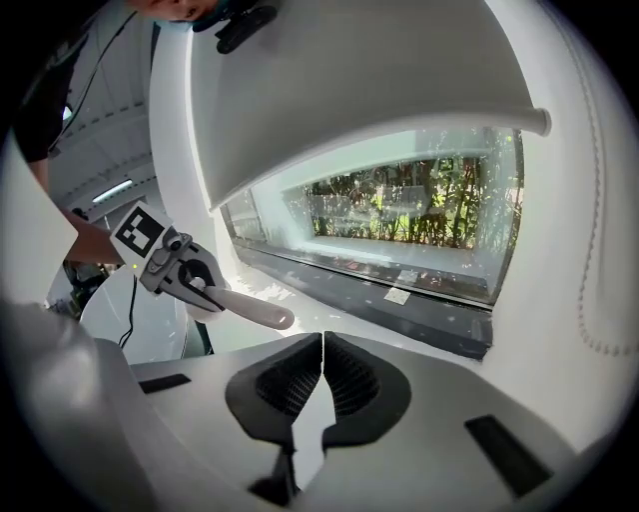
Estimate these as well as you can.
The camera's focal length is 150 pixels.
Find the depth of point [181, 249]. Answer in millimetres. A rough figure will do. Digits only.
184

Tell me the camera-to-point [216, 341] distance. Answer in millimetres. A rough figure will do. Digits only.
314

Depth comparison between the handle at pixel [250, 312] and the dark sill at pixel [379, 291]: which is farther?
dark sill

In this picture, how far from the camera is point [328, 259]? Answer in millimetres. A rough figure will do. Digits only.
488

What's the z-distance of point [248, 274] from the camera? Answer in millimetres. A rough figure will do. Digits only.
648

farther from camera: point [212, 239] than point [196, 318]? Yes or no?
yes

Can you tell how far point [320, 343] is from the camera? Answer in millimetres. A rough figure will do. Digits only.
102

